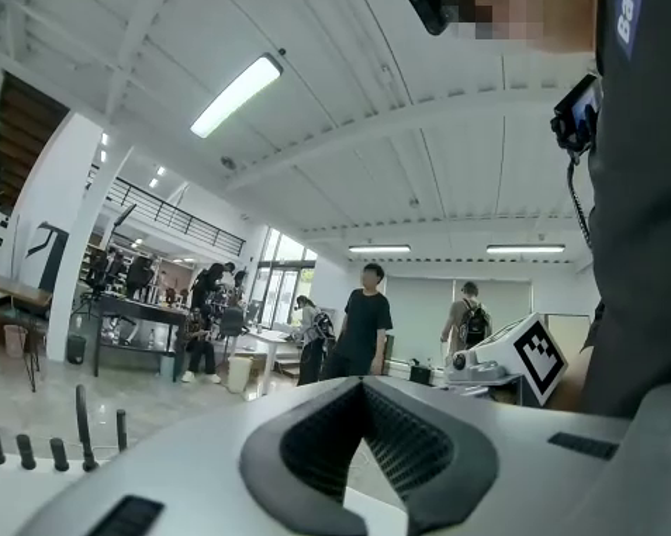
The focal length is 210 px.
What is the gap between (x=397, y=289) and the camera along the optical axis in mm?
5284

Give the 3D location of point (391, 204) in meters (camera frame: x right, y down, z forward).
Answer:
(0.803, -0.925, 2.930)

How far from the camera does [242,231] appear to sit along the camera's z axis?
243.60 inches

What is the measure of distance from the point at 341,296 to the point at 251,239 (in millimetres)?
3123

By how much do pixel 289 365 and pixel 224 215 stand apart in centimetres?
498.1

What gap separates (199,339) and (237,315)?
25.25 inches

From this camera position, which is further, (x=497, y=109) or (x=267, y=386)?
(x=267, y=386)

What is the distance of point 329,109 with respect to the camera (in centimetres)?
165.9

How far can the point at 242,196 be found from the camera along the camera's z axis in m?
3.337

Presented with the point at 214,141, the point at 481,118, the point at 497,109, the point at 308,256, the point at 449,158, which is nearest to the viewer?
the point at 497,109

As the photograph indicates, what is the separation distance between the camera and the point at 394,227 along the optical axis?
3413 millimetres

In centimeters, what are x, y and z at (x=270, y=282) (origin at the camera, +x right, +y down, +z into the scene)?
(-183.2, 39.2, 591.7)

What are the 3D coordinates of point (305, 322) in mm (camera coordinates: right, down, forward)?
(-451, 822, 3127)

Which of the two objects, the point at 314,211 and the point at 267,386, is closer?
the point at 267,386

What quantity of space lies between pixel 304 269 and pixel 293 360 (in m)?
2.380

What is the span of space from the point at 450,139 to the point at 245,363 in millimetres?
3531

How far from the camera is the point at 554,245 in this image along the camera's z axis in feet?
6.658

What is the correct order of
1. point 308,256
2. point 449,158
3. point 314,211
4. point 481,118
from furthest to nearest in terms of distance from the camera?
point 308,256 > point 314,211 > point 449,158 > point 481,118

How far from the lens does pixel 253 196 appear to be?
348.5 cm

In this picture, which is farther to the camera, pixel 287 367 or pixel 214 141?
pixel 287 367

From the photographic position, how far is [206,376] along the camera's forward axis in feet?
8.730

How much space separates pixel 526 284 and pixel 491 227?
2.459m

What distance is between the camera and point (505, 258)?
367.5cm
